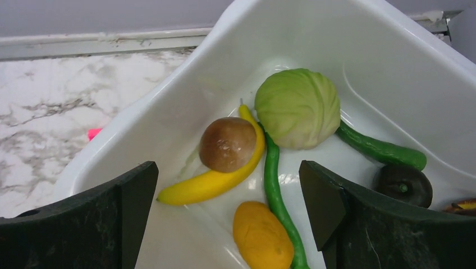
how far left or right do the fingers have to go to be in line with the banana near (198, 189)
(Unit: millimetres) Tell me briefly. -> About 41 millimetres left.
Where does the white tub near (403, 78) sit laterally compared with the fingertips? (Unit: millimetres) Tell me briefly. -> Just about 174 millimetres right.
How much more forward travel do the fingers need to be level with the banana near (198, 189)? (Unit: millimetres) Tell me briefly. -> The banana near (198, 189): 56 millimetres.
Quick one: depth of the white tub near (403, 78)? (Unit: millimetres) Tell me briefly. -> Estimated at 243 millimetres.
